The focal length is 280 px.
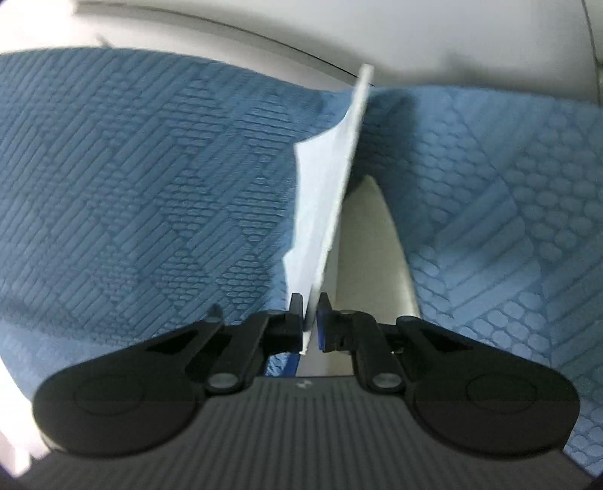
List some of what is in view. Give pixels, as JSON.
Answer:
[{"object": "sheet", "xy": [328, 181]}]

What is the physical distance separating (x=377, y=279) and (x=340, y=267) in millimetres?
45

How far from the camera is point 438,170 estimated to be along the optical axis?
17.4 centimetres

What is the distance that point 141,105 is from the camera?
0.221 meters

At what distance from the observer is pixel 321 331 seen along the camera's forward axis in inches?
3.79

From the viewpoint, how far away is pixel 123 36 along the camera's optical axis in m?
0.266

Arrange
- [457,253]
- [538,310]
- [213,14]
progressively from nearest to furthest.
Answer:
[538,310] < [457,253] < [213,14]

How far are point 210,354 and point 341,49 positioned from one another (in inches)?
15.43

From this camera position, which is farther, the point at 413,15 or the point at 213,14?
the point at 213,14

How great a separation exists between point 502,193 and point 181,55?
29.5 centimetres

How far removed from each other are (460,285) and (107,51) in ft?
1.195

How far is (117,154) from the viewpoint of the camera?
0.755ft

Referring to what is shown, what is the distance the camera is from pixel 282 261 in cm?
35.9

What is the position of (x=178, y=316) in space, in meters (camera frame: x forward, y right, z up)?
(0.319, -0.162, -0.108)

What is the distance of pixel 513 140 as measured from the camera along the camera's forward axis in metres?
0.128

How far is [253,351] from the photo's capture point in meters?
0.068

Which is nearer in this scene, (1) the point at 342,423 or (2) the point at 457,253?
(1) the point at 342,423

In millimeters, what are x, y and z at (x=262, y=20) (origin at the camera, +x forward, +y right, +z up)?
(276, -55, 267)
